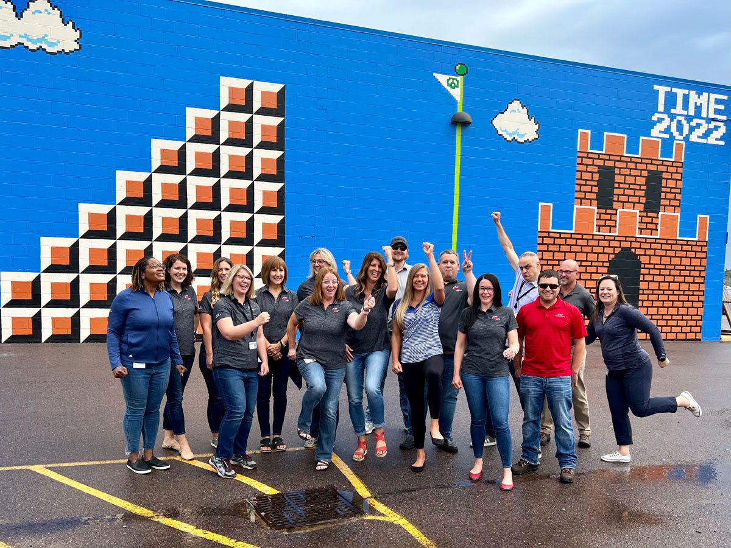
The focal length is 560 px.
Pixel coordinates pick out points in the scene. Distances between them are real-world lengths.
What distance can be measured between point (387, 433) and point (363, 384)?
3.70ft

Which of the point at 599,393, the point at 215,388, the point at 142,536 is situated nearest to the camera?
the point at 142,536

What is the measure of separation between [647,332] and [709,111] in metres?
13.1

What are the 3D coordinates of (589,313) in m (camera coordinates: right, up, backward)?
(2.30, -0.41, -5.77)

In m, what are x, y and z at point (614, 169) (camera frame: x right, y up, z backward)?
(6.50, 2.72, -14.64)

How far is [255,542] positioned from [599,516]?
8.23 ft

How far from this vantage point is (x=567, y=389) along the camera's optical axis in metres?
4.86

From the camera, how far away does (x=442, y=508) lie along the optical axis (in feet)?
13.9

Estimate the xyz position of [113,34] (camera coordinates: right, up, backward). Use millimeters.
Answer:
(-4946, 4706, -11031)

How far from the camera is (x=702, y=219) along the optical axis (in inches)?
612

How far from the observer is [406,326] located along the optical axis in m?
5.26

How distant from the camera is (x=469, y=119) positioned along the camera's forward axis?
43.5 feet

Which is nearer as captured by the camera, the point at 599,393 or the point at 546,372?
the point at 546,372

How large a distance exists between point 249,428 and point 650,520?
3257 millimetres

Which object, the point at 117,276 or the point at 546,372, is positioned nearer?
the point at 546,372

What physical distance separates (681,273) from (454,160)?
737 cm

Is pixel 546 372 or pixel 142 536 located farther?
pixel 546 372

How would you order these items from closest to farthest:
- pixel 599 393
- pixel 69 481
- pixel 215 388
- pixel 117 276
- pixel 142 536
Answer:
pixel 142 536 → pixel 69 481 → pixel 215 388 → pixel 599 393 → pixel 117 276

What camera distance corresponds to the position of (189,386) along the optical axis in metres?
8.08

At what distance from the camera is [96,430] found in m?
5.89

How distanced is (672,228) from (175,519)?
49.8ft

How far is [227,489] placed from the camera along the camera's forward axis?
451cm

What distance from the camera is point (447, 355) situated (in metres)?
5.54
